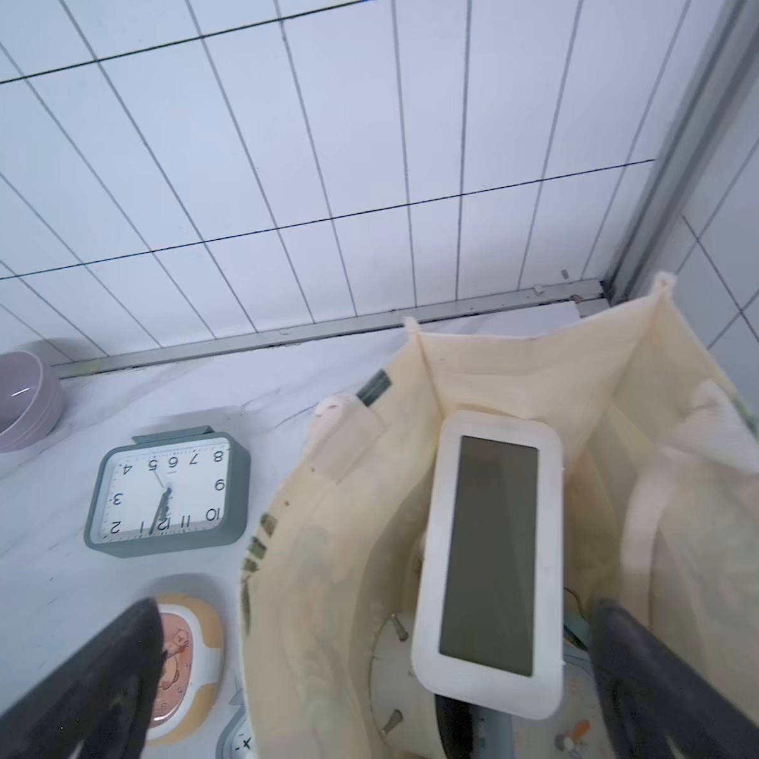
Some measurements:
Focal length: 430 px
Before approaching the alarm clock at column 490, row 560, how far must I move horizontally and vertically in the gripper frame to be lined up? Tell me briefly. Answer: It's 0.06 m to the right and 0.09 m down.
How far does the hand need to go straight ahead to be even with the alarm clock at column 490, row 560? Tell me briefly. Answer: Roughly 0.09 m ahead of the tips.
